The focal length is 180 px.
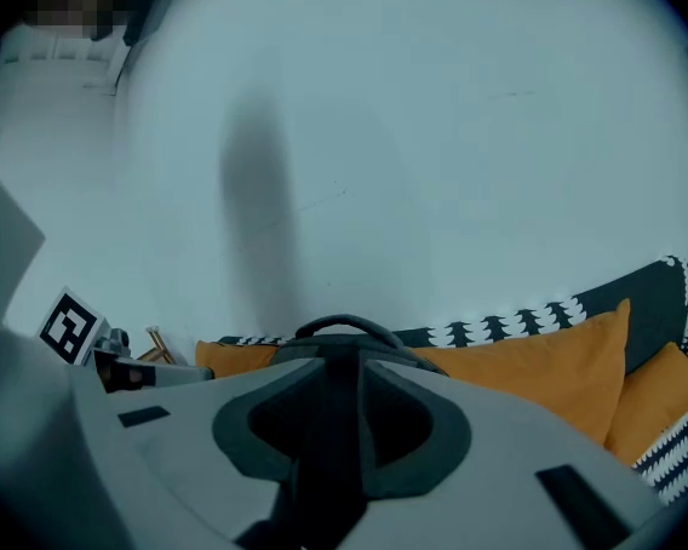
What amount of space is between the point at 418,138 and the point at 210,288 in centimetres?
74.1

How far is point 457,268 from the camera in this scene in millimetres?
289

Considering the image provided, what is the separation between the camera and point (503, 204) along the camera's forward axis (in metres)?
0.226

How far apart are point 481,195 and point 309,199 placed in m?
0.305

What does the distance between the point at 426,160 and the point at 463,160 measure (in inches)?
2.28

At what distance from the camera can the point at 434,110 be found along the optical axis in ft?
0.697

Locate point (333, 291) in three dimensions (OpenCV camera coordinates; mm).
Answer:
(-22, 36, 396)

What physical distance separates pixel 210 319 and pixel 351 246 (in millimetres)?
675

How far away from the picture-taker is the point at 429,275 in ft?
1.022

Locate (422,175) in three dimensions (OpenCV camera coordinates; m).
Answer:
(0.125, -0.160, 0.259)

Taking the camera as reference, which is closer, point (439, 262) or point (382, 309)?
point (439, 262)

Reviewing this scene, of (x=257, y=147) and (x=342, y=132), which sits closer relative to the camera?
(x=342, y=132)

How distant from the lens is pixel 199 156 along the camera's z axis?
1.342ft

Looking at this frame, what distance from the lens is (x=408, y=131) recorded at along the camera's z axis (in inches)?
9.44

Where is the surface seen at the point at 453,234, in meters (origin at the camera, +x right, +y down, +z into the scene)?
(0.181, -0.067, 0.273)

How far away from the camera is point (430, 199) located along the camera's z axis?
26.8 centimetres

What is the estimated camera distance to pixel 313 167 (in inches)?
12.48

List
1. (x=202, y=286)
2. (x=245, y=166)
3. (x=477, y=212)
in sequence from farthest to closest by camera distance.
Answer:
(x=202, y=286) → (x=245, y=166) → (x=477, y=212)

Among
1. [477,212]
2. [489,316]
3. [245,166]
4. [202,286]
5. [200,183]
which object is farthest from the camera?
[202,286]

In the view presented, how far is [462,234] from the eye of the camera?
0.268 metres

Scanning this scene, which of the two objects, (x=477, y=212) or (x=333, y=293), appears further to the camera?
(x=333, y=293)

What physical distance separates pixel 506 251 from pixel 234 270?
648 mm

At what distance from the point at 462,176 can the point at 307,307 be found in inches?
16.28
